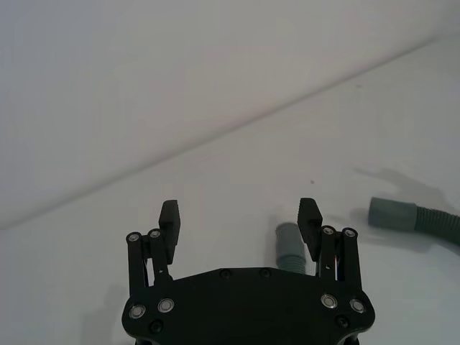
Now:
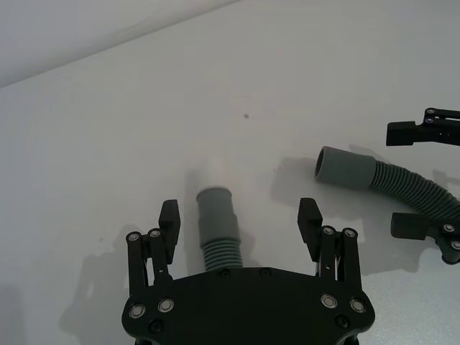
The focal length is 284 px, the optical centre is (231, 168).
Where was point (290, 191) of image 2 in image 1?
hidden
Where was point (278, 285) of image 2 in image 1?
on the gripper
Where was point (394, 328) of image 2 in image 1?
out of view
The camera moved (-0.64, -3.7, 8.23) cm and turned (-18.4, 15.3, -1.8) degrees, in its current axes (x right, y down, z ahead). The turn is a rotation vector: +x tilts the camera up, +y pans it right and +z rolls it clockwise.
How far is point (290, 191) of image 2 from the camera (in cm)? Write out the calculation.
In image 1: hidden, so can't triangulate
Depth by eye ~ 22.2 cm
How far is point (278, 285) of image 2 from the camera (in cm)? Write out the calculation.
In image 1: it moves with the camera, so can't triangulate
Depth by eye ~ 9.3 cm
